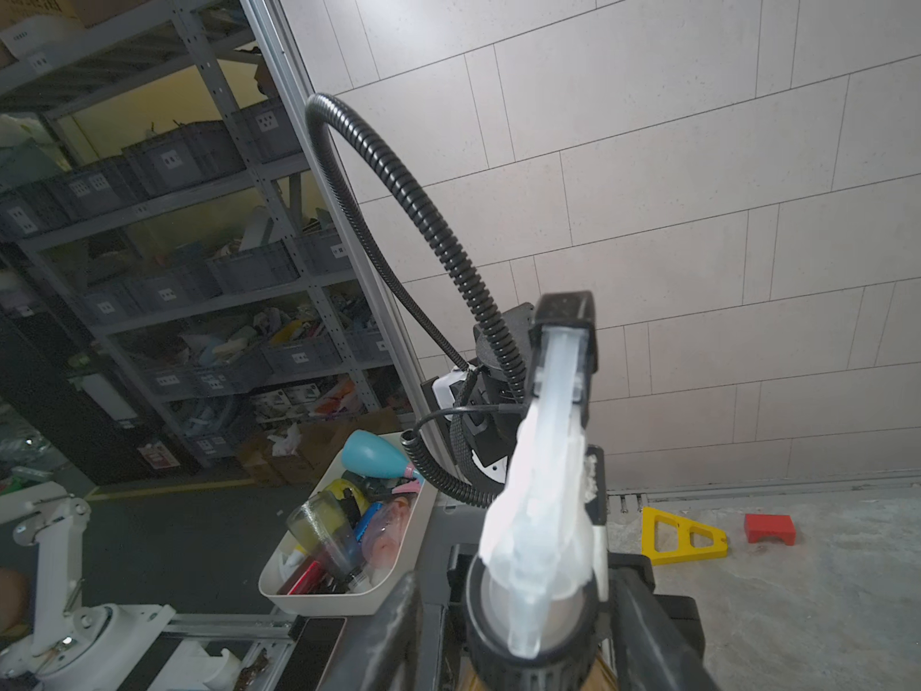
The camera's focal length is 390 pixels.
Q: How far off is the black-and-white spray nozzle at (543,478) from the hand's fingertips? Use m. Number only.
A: 0.035
